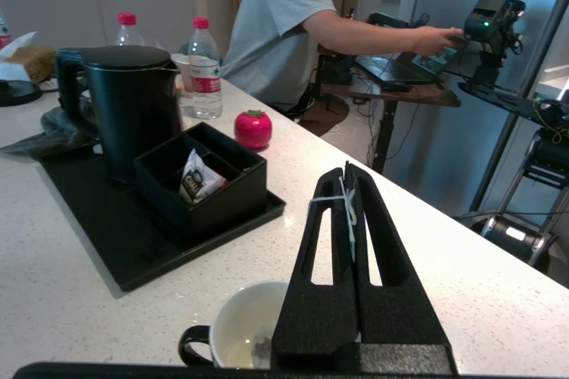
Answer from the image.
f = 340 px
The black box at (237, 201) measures 16.1 cm across.
